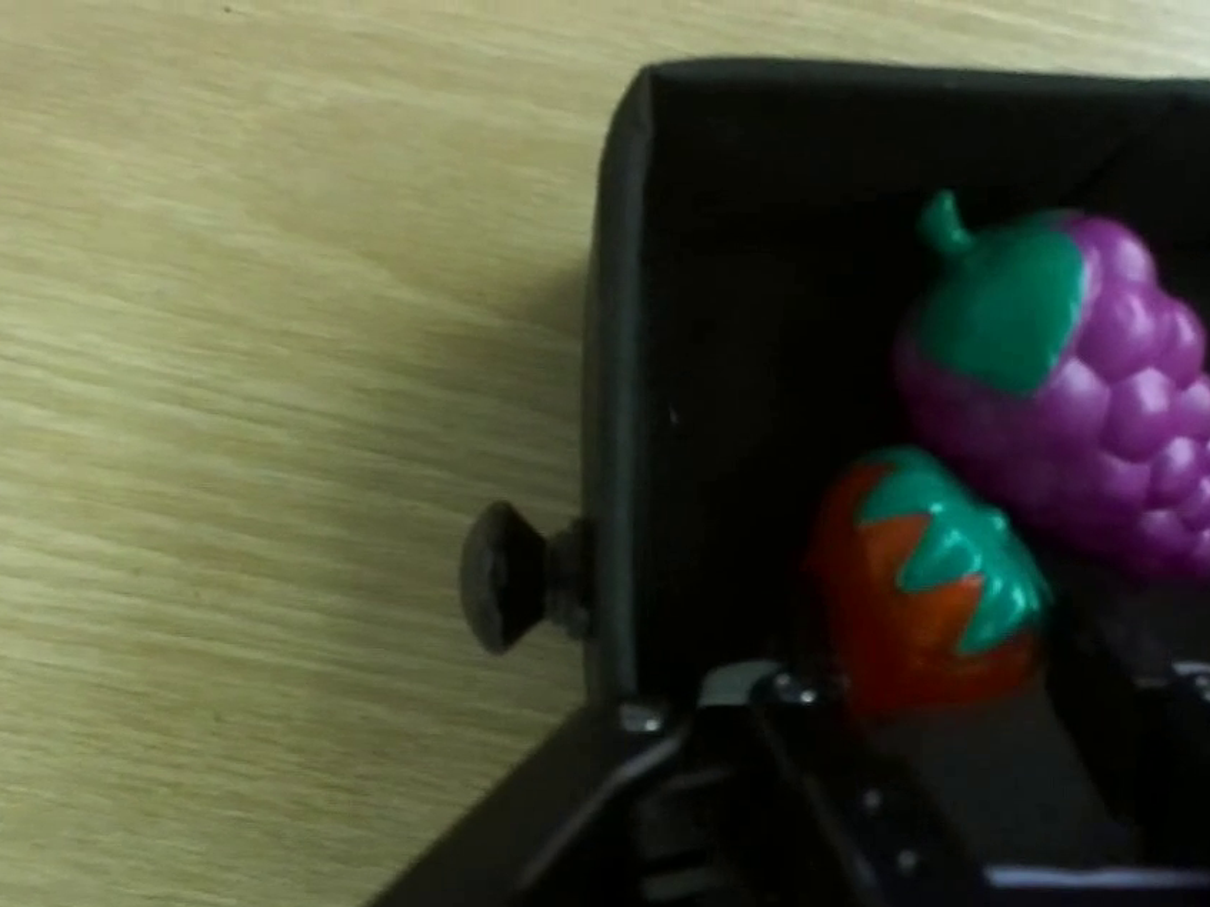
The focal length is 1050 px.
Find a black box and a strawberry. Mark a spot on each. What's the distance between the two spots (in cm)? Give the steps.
Black box: pixel (619, 356), depth ≈ 13.7 cm
Strawberry: pixel (903, 606), depth ≈ 16.0 cm
Offset across the image ≈ 5.3 cm
Depth offset = 16.0 - 13.7 = 2.3 cm
Total distance = sqrt(offset across the image^2 + depth offset^2) = sqrt(5.3^2 + 2.3^2) = 5.8 cm
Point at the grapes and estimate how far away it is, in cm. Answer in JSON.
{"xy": [1105, 413], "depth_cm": 16.1}
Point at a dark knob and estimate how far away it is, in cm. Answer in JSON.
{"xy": [503, 577], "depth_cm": 15.8}
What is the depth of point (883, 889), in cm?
8.6
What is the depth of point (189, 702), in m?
0.19
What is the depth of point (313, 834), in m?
0.19
